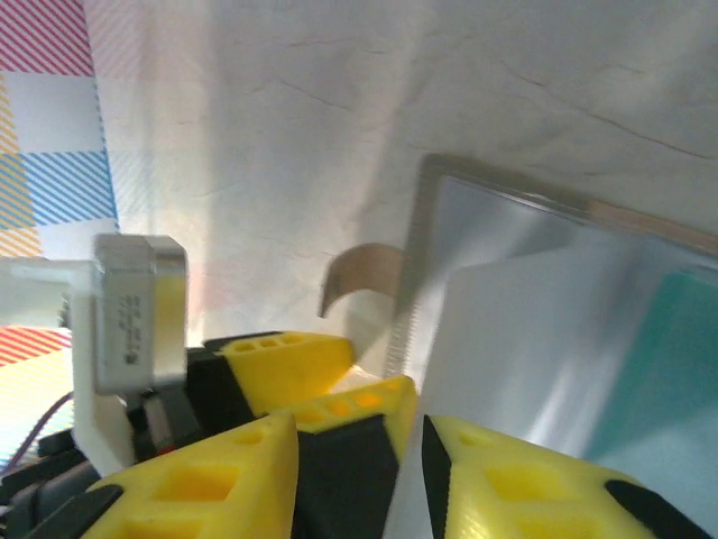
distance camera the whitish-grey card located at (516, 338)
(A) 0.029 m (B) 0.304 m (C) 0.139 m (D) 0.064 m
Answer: (C) 0.139 m
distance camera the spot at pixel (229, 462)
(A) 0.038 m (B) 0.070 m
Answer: (B) 0.070 m
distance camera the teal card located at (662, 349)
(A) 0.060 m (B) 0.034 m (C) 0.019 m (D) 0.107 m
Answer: (D) 0.107 m
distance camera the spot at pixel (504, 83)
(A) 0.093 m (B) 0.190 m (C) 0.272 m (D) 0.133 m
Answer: (D) 0.133 m
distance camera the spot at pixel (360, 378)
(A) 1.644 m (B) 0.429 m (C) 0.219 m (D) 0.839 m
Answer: (C) 0.219 m
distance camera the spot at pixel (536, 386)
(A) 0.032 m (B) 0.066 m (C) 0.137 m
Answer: (C) 0.137 m
